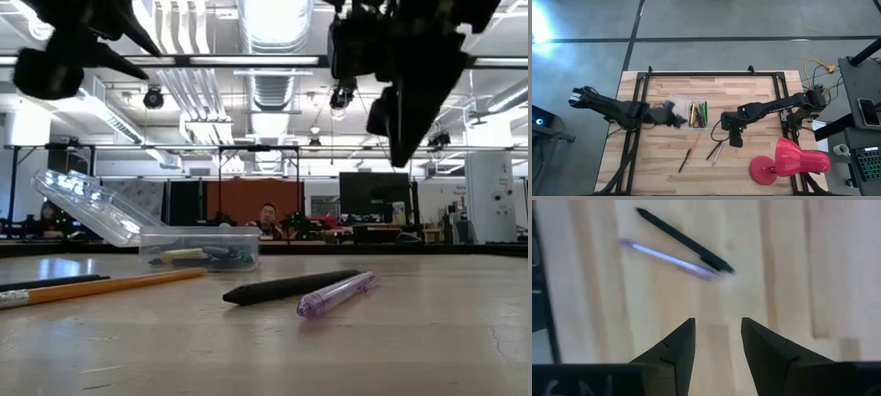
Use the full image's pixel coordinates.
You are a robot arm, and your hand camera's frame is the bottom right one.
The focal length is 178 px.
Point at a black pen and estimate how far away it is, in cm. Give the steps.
Position in the image: (685, 240)
Opposite edges: (635, 209), (733, 274)
Span in pixels = √((733 - 635)² + (274 - 209)²) = 118 px
Actual span ≈ 14.8 cm
Depth = focal length · actual span / span in pixels = 178 · 14.8 / 118 = 22.3 cm
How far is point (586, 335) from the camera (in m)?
0.28
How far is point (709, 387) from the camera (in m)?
0.23
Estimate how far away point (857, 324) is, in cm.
17.8
